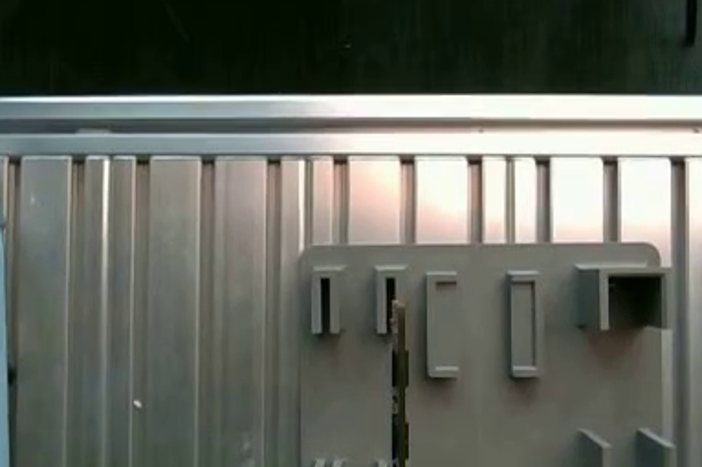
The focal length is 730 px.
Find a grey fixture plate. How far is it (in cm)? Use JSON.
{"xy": [484, 414], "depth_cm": 41.6}
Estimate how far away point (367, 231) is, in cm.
42.8
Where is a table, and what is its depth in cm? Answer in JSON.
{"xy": [169, 350], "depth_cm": 43.1}
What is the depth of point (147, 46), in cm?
127.8
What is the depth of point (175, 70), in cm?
127.4
